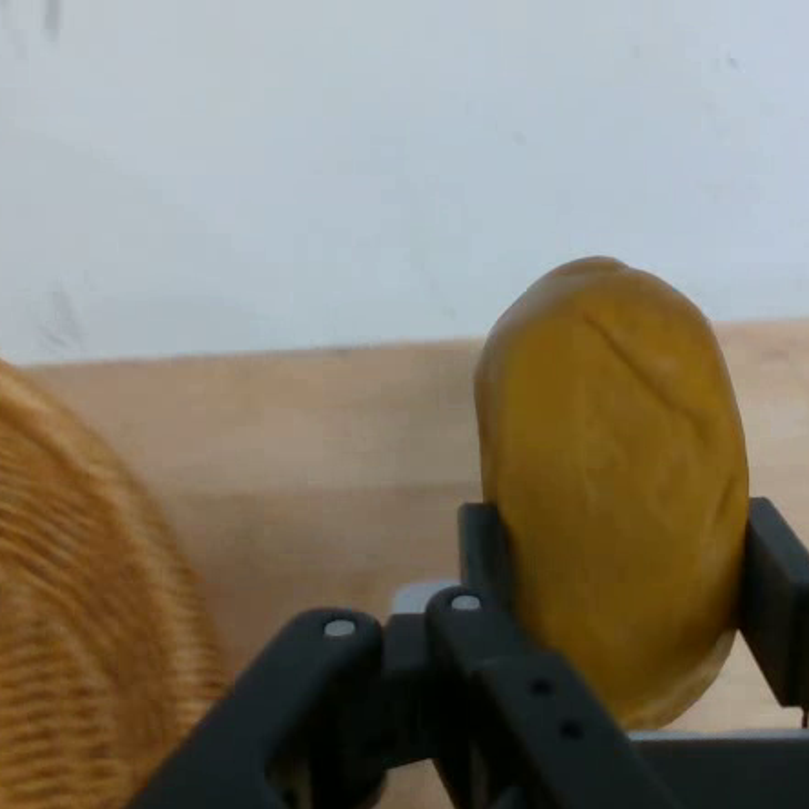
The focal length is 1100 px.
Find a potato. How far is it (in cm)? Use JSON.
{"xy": [616, 485], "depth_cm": 18.1}
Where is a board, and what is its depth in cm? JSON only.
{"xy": [294, 472], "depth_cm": 32.8}
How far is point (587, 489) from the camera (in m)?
0.182
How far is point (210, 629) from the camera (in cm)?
24.6
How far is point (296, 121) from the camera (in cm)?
37.1
